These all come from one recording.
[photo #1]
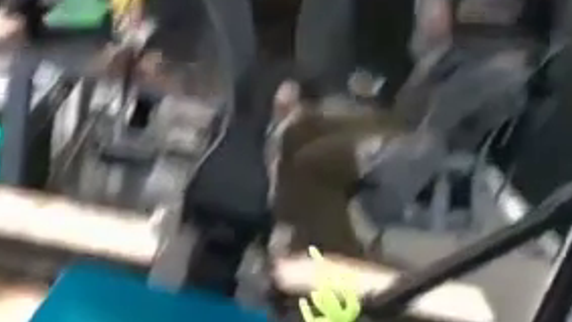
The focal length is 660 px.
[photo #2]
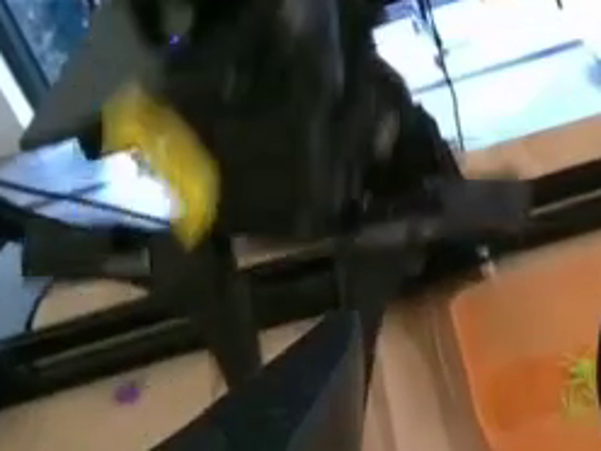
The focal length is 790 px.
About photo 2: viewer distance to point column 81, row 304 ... 0.754 meters.
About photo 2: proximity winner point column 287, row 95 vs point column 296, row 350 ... Point column 296, row 350.
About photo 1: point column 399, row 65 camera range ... 0.219 meters.
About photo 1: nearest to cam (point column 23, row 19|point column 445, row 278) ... Point column 23, row 19.
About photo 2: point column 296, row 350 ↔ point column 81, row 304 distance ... 0.693 meters.
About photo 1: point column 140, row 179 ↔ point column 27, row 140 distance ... 0.905 meters.
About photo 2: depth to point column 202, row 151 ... 0.253 meters.
